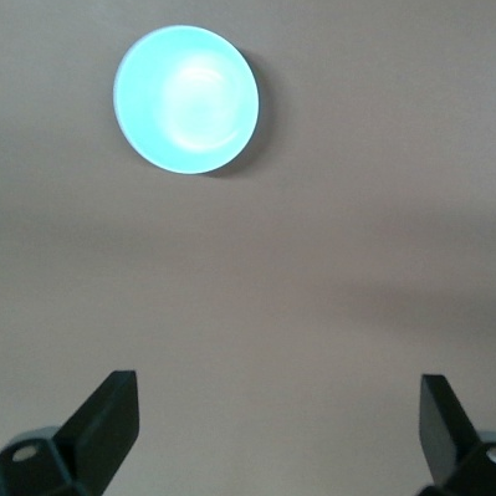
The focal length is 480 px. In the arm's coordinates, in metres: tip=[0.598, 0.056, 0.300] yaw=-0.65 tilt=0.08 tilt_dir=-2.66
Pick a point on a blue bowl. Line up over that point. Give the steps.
Blue bowl: pixel (185, 98)
Going straight down, the gripper lands at: (311, 212)
Gap right in the image ~ -0.113 m
Gap up in the image ~ 0.107 m
Image right, in the arm's axes = (cos(yaw), sin(yaw)) = (cos(-0.65), sin(-0.65)) = (0.796, -0.605)
Image up, in the arm's axes = (-sin(yaw), cos(yaw)) = (0.605, 0.796)
Move = gap right * image right + gap up * image up = -0.113 * (0.796, -0.605) + 0.107 * (0.605, 0.796) = (-0.025, 0.154) m
Goal = tip + move = (0.598, 0.056) + (-0.025, 0.154) = (0.573, 0.210) m
Distance to move = sqrt((-0.025)**2 + 0.154**2) = 0.156 m
Lined up before moving (within 0.02 m)? 0.156 >= 0.02, so no
